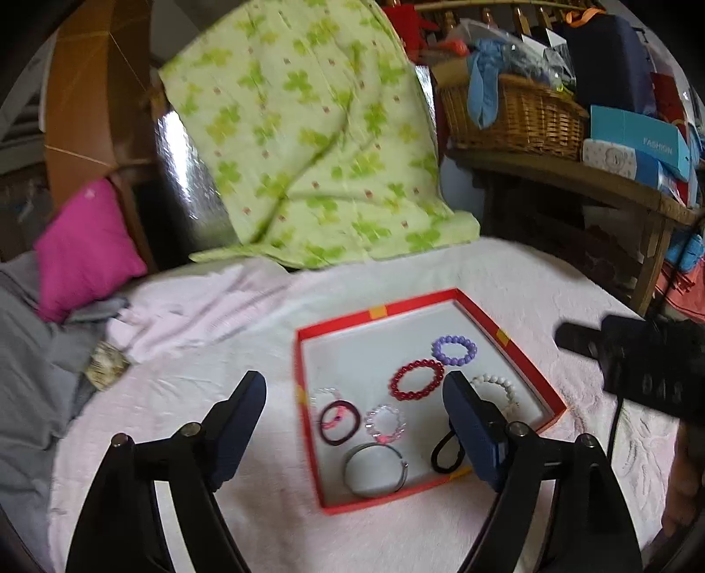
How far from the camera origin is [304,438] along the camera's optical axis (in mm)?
242

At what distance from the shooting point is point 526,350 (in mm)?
325

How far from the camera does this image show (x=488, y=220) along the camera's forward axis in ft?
3.365

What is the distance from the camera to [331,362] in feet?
1.199

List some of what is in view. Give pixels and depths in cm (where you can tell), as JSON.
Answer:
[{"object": "clear pink bracelet", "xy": [387, 423]}, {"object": "red tray", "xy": [458, 296], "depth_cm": 42.0}, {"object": "purple bead bracelet", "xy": [454, 351]}, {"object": "dark hair tie", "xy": [337, 421]}, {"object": "white bead bracelet", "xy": [500, 388]}, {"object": "black hair tie", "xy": [445, 456]}]

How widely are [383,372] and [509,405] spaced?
163mm

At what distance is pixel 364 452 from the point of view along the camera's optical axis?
0.246m

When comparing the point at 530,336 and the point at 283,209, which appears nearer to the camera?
the point at 530,336

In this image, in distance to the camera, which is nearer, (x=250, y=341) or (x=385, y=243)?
(x=250, y=341)

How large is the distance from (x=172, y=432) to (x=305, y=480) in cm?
20.9

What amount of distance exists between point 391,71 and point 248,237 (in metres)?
0.754

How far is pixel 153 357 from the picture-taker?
17.94 inches

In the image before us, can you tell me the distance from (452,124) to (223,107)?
0.739 metres

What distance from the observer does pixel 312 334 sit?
1.333 ft

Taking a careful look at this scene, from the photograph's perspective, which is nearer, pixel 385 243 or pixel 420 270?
pixel 420 270

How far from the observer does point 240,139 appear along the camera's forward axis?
704 millimetres

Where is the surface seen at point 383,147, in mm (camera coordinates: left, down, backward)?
(-104, -520, -802)

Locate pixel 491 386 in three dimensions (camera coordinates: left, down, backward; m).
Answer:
(-0.167, 0.101, -0.283)
